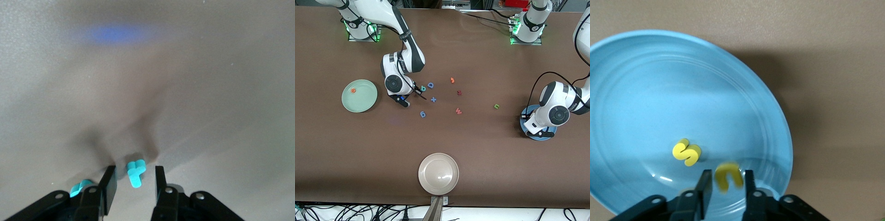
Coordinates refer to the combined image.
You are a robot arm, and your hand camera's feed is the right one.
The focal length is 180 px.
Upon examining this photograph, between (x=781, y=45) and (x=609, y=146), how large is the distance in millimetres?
181

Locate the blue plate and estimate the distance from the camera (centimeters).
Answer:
[645, 82], 14.7 centimeters

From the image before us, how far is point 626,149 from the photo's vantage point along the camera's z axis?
0.568ft

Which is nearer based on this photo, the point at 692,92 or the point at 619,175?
the point at 692,92

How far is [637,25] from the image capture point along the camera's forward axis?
0.453ft

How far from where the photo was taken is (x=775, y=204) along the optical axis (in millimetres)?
113

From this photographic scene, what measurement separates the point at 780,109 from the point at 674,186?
13.7 centimetres

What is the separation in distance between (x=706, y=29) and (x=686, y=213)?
0.122 metres

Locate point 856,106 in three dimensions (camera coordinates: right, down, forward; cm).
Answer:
(9.6, -0.5, 14.4)

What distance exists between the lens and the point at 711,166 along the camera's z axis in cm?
17.1

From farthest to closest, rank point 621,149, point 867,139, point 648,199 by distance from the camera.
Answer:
point 621,149 > point 867,139 > point 648,199

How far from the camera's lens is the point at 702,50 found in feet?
0.398

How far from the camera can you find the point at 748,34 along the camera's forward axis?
5.21 inches

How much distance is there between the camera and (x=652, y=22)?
13.6 cm

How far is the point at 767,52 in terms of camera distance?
0.136 m

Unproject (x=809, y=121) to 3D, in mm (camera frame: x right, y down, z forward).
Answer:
(61, 8, 152)

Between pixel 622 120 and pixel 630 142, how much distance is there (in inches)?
0.92
